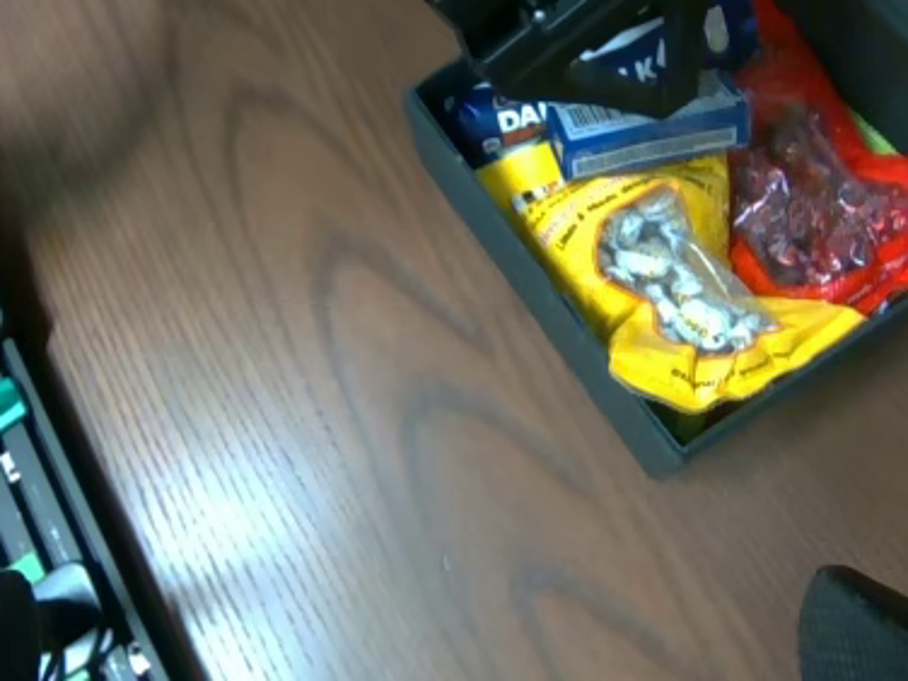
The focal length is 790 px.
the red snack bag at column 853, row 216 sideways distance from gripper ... 18.1 cm right
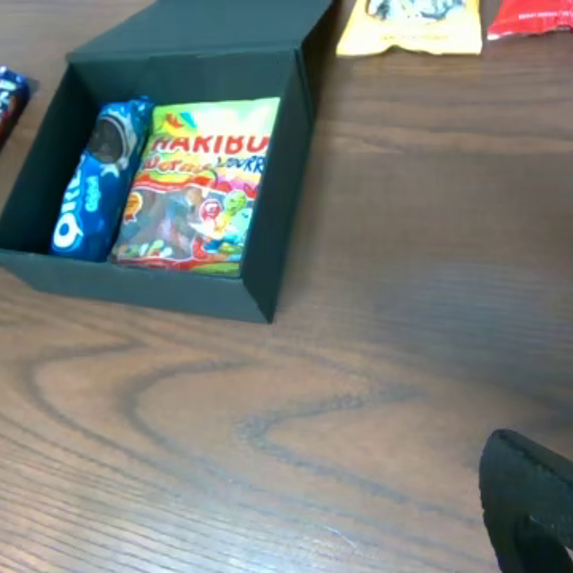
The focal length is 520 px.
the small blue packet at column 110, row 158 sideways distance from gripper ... 9.3 cm left
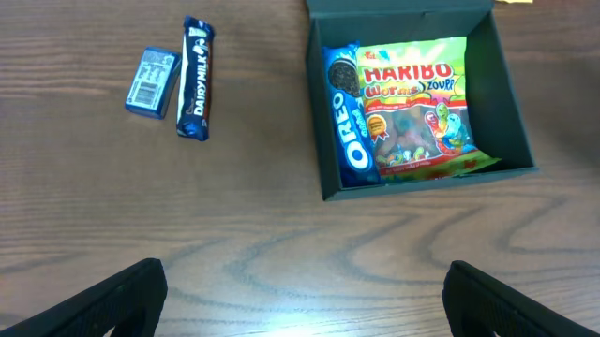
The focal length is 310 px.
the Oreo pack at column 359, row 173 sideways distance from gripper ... 5.9 cm right
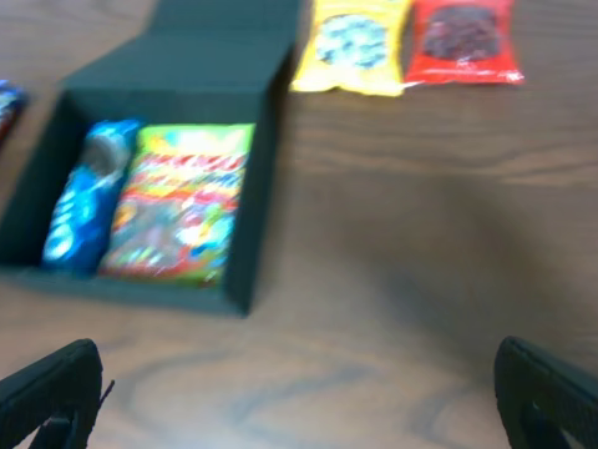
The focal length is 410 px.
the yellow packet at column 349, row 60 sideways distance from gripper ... 5.9 cm right
